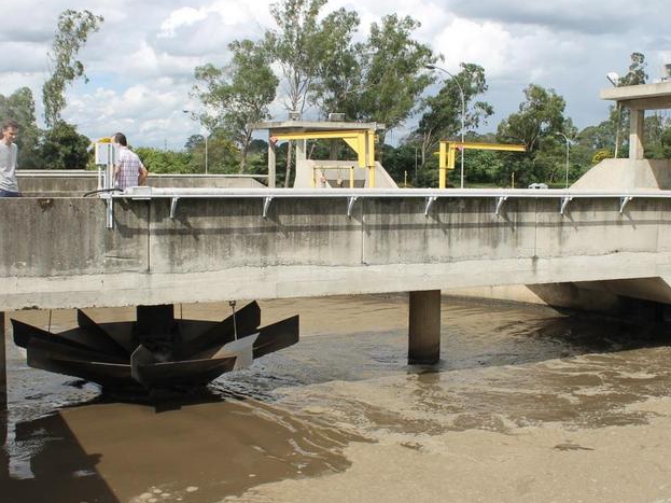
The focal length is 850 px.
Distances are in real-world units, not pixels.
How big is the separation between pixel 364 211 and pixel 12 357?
298 inches

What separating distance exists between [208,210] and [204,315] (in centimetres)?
860

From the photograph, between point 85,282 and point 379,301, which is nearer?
point 85,282

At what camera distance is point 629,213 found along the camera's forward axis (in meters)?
14.6

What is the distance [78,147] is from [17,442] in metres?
29.6

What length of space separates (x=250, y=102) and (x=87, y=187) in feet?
93.8

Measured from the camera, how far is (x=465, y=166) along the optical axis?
53687 millimetres

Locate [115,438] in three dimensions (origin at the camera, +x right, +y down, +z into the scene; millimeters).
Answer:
(-2767, 2362, 10809)

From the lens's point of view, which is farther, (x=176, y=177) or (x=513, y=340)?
(x=176, y=177)

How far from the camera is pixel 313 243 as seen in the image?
12070 millimetres

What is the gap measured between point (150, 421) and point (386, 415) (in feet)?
10.6

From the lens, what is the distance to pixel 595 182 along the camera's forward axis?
19.8 meters

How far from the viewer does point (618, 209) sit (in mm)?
14391

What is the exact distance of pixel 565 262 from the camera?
1400 centimetres

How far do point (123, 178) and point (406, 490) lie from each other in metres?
6.04

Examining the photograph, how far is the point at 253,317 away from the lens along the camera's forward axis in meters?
13.7

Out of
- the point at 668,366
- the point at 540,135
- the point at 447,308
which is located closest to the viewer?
the point at 668,366

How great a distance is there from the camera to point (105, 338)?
13282mm

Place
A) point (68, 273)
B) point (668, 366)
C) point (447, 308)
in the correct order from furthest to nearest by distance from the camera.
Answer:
point (447, 308) > point (668, 366) > point (68, 273)

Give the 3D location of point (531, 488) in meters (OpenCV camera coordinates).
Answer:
(2.13, 2.57, 9.17)

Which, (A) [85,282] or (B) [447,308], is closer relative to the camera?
(A) [85,282]

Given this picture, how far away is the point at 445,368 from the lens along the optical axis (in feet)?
48.9

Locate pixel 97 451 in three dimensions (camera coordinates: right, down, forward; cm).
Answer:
(-288, 242, 1038)
